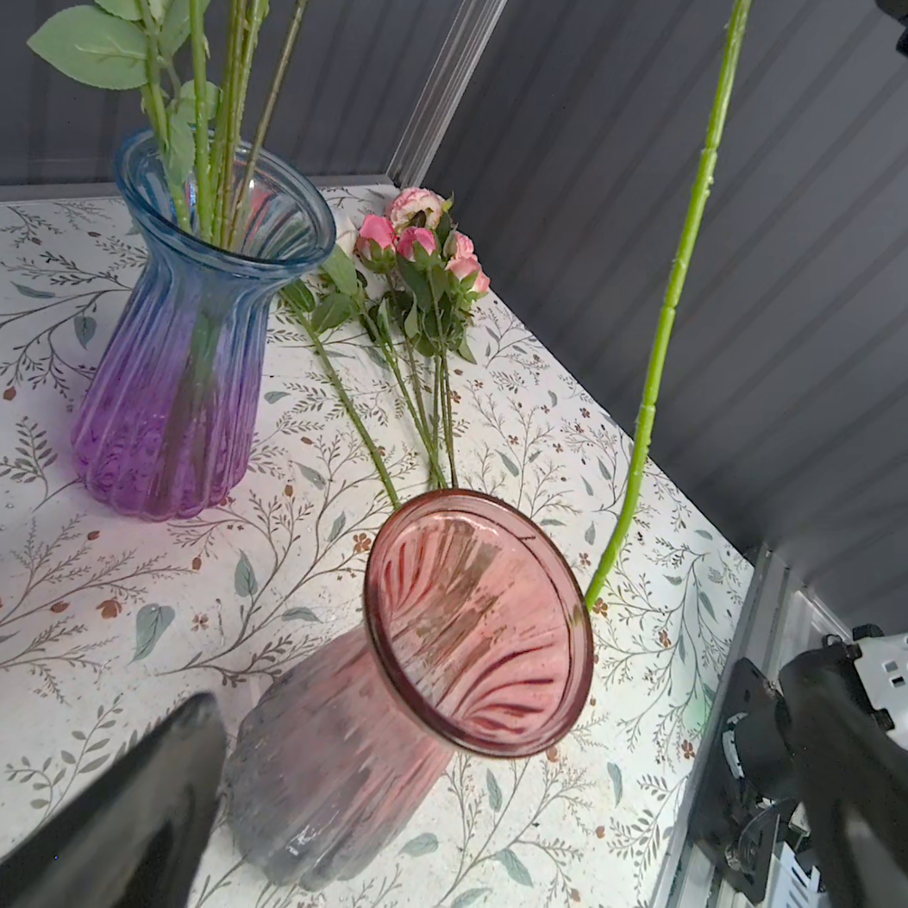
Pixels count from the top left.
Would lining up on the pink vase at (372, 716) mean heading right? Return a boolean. false
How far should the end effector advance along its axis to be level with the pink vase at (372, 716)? 0.094 meters
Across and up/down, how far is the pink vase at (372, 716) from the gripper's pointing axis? 0.053 meters left and 0.128 meters down
